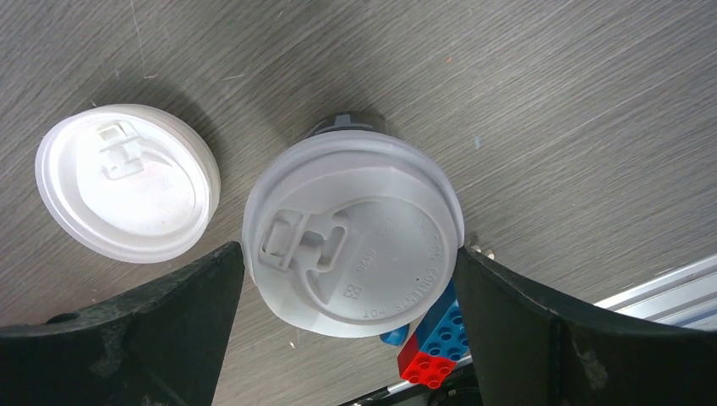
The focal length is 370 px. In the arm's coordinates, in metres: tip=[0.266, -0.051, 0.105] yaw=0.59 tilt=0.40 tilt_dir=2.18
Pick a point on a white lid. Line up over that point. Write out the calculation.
White lid: pixel (128, 172)
Spot straight below the gripper: (346, 251)
Offset right in the image ≈ -0.125 m
Offset up in the image ≈ 0.007 m
Image right, in the arm's axes = (cos(yaw), sin(yaw)) = (cos(0.59), sin(0.59)) = (0.831, 0.556)
Image up, in the arm's axes = (-sin(yaw), cos(yaw)) = (-0.556, 0.831)
Move = offset right × image right + offset up × image up = -0.125 × (0.831, 0.556) + 0.007 × (-0.556, 0.831) = (-0.108, -0.064) m
New position = tip + move = (0.266, -0.051) + (-0.108, -0.064) = (0.158, -0.115) m
Length of the move = √((-0.108)² + (-0.064)²) = 0.126 m
Lined up before moving (within 0.02 m)? 0.126 ≥ 0.02, so no
